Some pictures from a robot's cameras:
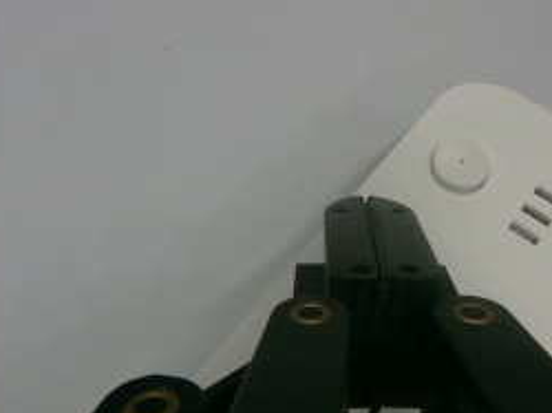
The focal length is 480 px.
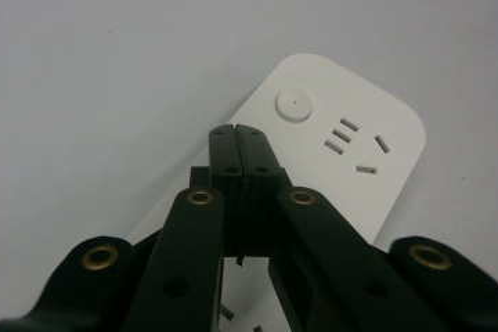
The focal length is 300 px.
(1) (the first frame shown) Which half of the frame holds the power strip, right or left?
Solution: right
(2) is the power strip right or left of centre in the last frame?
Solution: right
